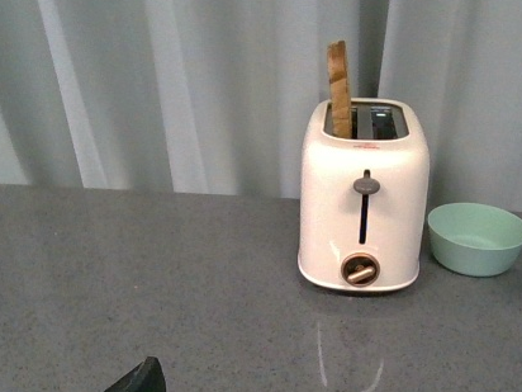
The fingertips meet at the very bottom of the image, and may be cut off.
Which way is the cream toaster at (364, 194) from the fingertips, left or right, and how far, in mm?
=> Should be 37 millimeters to the right.
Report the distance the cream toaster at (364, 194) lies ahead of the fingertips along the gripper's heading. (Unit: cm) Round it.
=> 37 centimeters from the fingertips.
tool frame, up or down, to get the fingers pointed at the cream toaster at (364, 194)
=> It's down.
